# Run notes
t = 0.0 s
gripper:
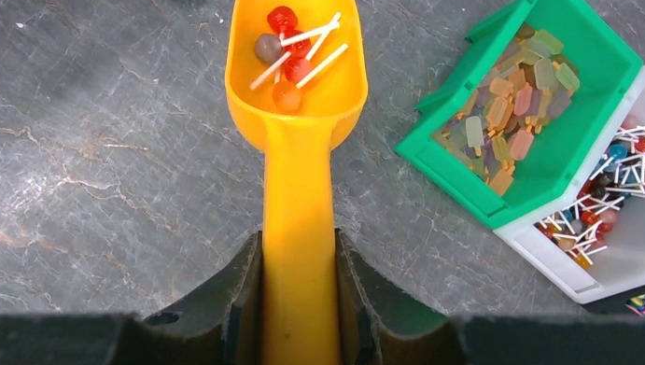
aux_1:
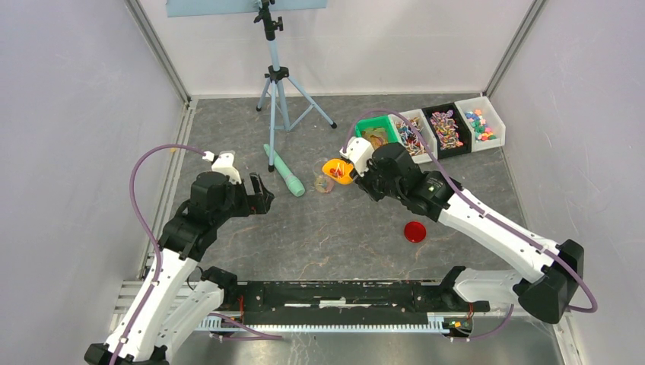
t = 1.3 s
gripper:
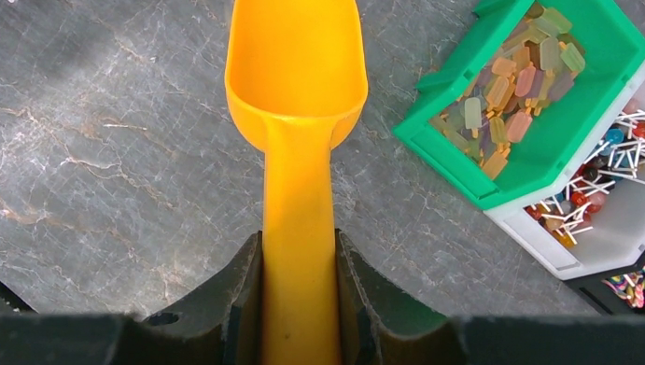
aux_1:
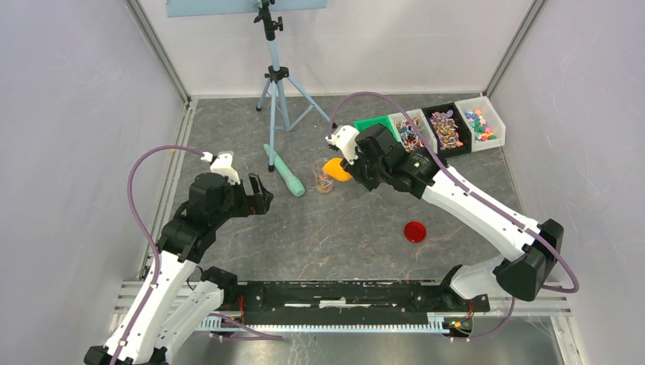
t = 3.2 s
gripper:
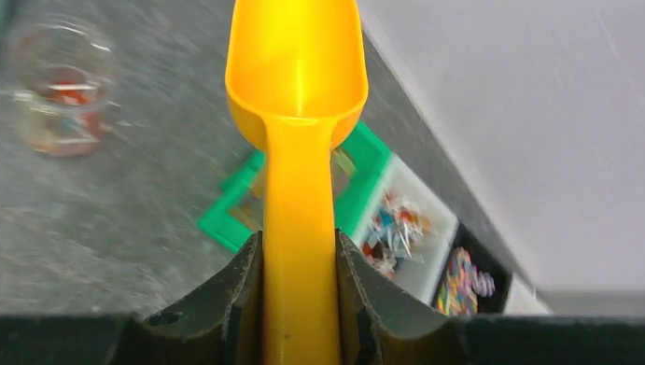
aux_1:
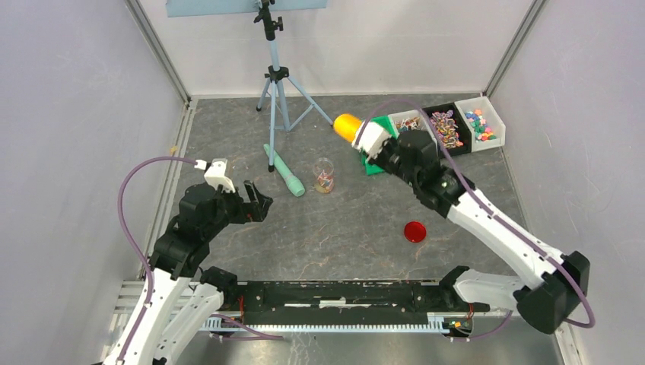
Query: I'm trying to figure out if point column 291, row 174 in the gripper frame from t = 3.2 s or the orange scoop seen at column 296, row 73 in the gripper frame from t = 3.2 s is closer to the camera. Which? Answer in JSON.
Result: {"result": "point column 291, row 174 in the gripper frame from t = 3.2 s"}
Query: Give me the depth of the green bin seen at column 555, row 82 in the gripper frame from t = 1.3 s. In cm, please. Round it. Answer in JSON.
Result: {"result_cm": 38}
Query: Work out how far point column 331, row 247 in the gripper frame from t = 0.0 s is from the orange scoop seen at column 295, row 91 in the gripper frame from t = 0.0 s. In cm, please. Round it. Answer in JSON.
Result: {"result_cm": 9}
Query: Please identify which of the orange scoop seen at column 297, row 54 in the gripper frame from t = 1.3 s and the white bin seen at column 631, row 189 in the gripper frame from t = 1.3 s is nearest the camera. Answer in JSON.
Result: {"result": "orange scoop"}
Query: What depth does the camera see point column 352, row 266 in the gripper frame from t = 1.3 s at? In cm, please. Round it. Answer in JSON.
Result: {"result_cm": 11}
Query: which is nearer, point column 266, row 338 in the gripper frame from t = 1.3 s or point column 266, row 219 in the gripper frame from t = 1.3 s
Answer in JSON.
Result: {"result": "point column 266, row 338 in the gripper frame from t = 1.3 s"}
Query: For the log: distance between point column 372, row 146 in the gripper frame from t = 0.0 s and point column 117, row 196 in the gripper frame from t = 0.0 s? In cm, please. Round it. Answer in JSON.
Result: {"result_cm": 22}
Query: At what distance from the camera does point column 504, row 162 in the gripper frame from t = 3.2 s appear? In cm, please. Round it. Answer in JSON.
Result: {"result_cm": 61}
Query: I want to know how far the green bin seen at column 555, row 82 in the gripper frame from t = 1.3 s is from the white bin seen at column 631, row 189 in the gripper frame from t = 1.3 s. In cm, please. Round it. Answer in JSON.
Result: {"result_cm": 13}
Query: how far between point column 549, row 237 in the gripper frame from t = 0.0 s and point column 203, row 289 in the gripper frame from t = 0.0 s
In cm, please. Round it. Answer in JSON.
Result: {"result_cm": 38}
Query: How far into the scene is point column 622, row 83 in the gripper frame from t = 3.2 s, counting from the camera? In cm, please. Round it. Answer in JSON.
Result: {"result_cm": 47}
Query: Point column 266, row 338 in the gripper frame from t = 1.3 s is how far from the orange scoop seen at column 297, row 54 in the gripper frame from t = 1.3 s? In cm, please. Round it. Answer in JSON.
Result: {"result_cm": 13}
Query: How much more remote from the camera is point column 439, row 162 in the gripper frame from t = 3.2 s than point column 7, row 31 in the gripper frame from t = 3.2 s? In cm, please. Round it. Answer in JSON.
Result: {"result_cm": 28}
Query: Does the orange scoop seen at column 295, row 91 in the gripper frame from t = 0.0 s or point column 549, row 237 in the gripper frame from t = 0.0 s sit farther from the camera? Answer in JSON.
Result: {"result": "point column 549, row 237 in the gripper frame from t = 0.0 s"}
